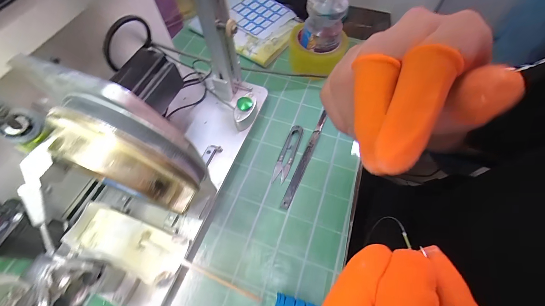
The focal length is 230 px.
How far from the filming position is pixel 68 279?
0.537 ft

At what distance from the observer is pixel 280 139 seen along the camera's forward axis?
37.6 centimetres

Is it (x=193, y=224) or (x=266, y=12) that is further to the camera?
(x=266, y=12)

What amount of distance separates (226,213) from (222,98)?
0.185 m

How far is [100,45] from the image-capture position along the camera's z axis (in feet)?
0.889

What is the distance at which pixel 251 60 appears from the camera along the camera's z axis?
45.6cm

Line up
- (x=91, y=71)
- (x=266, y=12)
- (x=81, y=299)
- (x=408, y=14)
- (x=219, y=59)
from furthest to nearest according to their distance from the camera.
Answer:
1. (x=266, y=12)
2. (x=219, y=59)
3. (x=91, y=71)
4. (x=81, y=299)
5. (x=408, y=14)

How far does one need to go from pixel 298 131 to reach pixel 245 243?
7.28 inches

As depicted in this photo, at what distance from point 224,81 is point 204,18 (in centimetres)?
9.3

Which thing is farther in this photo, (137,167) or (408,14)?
(137,167)

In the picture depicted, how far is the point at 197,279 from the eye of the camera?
0.926ft

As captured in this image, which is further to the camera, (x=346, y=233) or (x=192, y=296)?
(x=346, y=233)

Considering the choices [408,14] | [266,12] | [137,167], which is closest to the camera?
[408,14]

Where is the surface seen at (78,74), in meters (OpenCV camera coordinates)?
(-0.130, -0.053, 0.157)

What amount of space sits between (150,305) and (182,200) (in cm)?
15.8

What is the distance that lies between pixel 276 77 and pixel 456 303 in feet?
1.293

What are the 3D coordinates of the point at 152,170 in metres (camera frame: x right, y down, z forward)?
(-0.085, 0.012, 0.165)

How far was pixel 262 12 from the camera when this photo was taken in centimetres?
49.9

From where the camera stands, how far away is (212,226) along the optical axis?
31.5 cm

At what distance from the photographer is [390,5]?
482 mm

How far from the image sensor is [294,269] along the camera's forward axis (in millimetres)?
288

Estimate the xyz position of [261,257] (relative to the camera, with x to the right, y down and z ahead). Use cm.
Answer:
(-1.4, 13.2, 29.4)

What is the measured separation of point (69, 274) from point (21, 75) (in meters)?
0.151
